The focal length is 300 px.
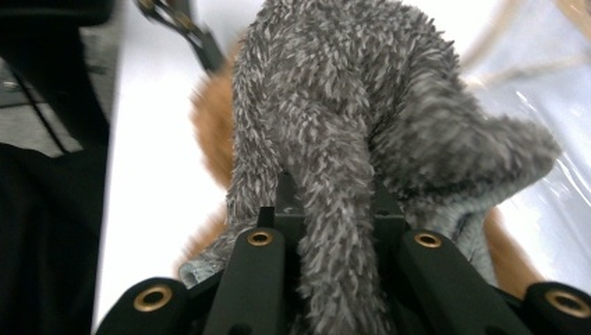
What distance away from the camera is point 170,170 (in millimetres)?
253

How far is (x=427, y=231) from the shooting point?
74 millimetres

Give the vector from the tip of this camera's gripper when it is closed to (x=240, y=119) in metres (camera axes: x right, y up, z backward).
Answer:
(-0.030, 0.025, -0.007)

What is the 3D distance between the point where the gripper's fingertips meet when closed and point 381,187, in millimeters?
28

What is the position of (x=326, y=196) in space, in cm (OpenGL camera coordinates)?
(0.8, -0.7, -7.7)

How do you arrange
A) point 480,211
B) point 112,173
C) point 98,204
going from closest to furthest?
point 480,211, point 112,173, point 98,204

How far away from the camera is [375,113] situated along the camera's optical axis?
100 millimetres

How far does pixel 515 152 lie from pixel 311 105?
5.9cm

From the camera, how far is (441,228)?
3.76 inches

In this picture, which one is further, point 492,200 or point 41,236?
point 41,236

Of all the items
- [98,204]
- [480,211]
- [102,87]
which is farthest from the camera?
[102,87]

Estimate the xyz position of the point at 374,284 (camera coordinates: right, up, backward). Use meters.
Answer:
(0.018, -0.026, -0.068)

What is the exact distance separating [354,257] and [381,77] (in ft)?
0.19

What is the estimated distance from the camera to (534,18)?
1.142 ft

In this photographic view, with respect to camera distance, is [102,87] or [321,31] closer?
[321,31]

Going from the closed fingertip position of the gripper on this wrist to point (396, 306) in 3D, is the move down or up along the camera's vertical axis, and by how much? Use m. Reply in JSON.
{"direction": "down", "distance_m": 0.025}

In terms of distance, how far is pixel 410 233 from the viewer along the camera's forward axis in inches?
2.88

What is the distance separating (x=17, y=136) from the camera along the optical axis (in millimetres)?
1064

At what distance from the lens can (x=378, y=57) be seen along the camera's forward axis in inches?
3.88

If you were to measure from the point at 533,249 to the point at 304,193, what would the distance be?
23.0 centimetres

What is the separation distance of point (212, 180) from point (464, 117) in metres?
0.20

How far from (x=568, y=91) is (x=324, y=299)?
363 mm

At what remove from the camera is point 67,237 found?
0.947 feet

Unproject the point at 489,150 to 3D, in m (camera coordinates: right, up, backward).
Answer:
(0.055, 0.005, -0.085)

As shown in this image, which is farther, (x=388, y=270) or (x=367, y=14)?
(x=367, y=14)

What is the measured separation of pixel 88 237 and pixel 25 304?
76 mm

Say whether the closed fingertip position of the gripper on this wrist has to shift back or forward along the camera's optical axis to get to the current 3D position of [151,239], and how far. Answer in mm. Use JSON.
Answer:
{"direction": "forward", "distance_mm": 114}
